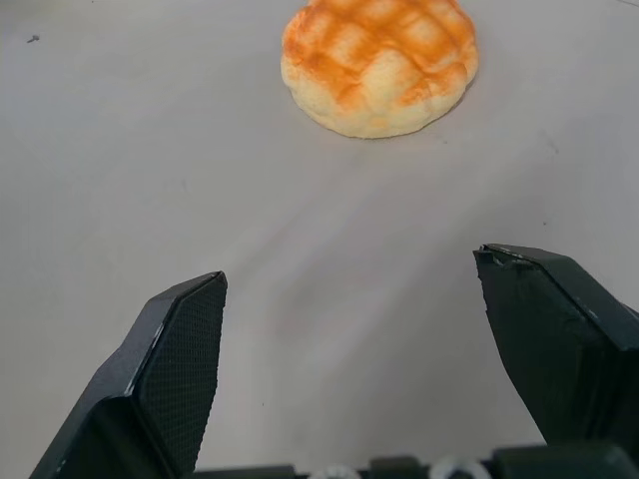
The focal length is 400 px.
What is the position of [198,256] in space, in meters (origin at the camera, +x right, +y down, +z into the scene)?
(-0.052, 0.008, 0.174)

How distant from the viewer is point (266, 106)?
209 mm

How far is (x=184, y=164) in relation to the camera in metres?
0.199

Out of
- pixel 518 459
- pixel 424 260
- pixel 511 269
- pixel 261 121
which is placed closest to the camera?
pixel 518 459

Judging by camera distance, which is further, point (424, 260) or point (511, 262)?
point (424, 260)

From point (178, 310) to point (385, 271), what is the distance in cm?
10.2

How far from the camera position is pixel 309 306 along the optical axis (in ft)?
0.515

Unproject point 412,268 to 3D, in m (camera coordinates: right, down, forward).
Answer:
(0.039, 0.013, 0.159)

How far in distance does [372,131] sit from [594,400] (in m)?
0.153

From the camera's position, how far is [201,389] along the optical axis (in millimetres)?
80

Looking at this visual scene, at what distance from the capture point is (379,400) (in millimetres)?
133

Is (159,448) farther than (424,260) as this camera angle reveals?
No

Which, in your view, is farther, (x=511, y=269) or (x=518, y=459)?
(x=511, y=269)

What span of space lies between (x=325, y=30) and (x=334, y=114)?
0.133ft

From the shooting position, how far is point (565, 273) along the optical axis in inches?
2.76

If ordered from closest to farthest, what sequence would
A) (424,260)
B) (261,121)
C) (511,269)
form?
1. (511,269)
2. (424,260)
3. (261,121)

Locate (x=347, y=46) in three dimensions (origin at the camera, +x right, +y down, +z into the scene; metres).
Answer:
(0.015, -0.091, 0.186)

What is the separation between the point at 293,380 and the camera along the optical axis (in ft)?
0.467

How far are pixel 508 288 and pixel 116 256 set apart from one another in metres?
0.163

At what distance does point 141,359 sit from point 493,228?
0.479 feet

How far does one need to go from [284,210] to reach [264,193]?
14 mm

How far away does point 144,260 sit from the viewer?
176 millimetres

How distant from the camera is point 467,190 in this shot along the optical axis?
0.174 meters
